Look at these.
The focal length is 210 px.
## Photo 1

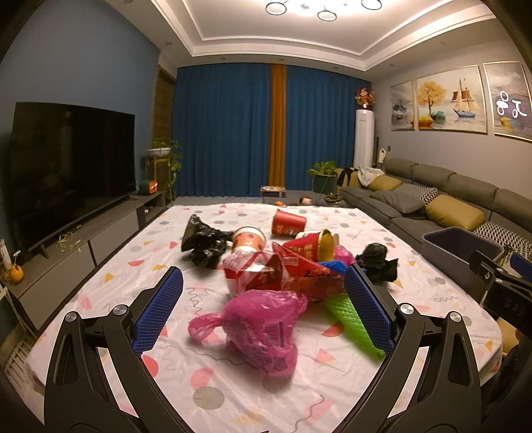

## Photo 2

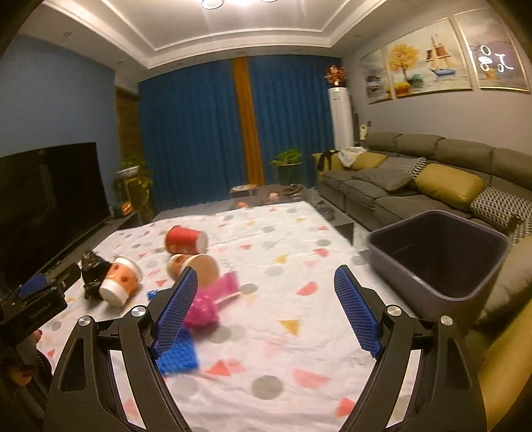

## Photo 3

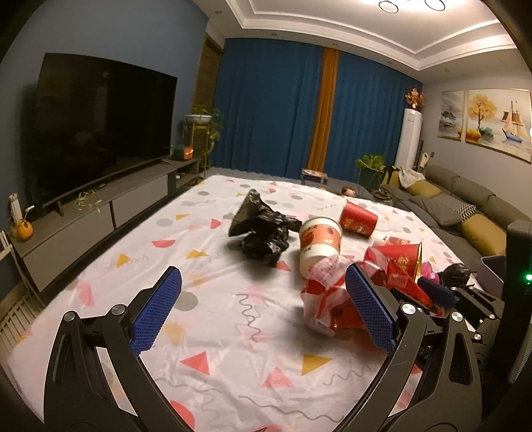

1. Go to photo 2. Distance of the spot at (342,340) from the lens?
around 19.6cm
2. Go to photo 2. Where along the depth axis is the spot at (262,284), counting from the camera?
around 32.1cm
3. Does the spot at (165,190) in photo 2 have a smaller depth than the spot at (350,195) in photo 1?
nope
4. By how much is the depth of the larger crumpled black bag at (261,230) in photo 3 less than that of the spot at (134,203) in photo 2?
178.1cm
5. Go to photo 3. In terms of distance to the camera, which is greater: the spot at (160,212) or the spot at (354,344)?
the spot at (160,212)
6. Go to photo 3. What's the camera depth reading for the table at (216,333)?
around 17.3cm
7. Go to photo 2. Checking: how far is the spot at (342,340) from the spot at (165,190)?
around 349.0cm
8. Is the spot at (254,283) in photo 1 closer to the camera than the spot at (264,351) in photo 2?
nope
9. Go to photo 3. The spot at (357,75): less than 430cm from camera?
yep
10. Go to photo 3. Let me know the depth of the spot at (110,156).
around 108.3cm
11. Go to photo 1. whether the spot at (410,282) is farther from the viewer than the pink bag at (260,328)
yep
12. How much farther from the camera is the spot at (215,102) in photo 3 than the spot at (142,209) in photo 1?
131.2cm
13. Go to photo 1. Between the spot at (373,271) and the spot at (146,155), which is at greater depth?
the spot at (146,155)
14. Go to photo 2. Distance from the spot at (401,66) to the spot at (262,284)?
around 277.9cm
